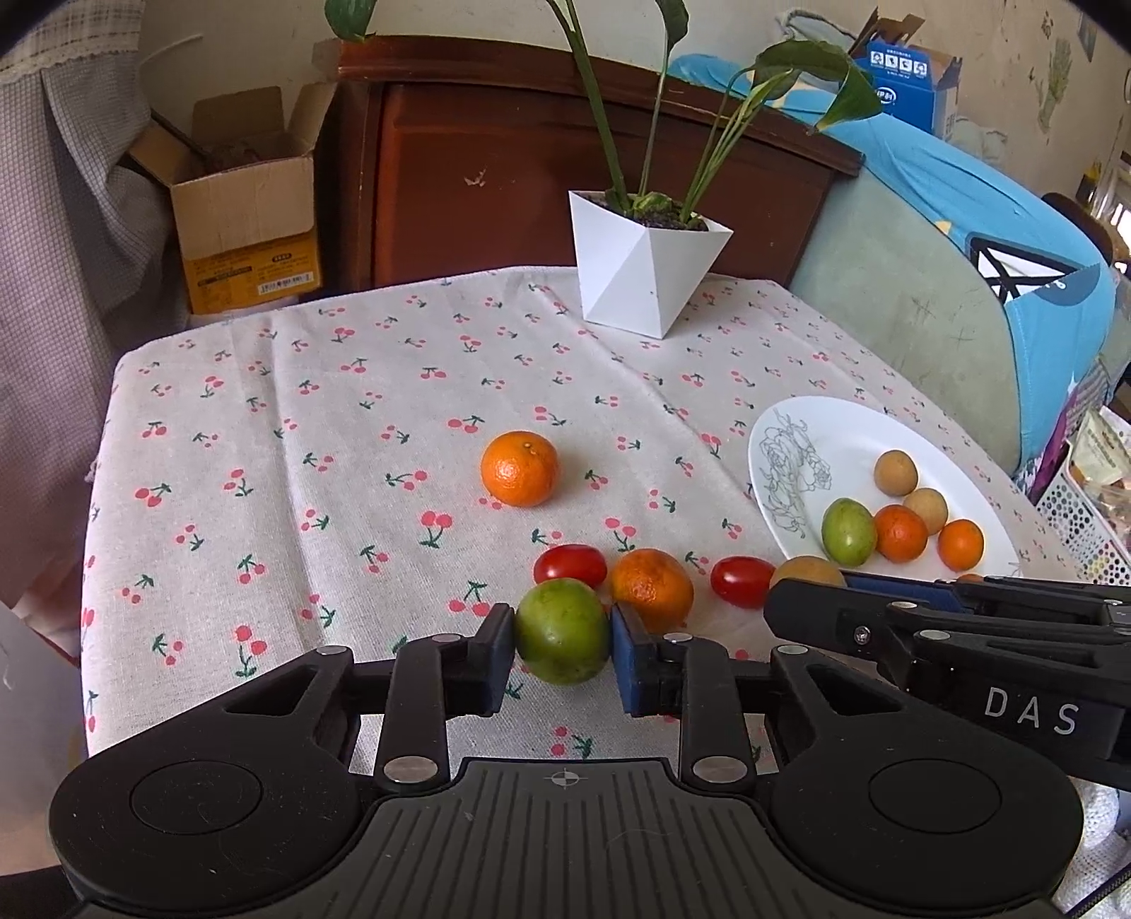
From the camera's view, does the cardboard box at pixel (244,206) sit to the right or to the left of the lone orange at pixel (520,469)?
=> left
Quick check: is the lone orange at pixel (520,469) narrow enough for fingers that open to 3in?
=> yes
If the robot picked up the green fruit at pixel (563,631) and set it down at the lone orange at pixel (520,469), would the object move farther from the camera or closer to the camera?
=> farther
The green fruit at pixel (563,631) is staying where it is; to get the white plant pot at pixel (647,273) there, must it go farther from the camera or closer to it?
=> closer
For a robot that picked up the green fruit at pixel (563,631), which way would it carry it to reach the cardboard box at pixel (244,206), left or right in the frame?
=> left
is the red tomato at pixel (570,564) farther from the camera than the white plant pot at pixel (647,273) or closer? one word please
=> closer
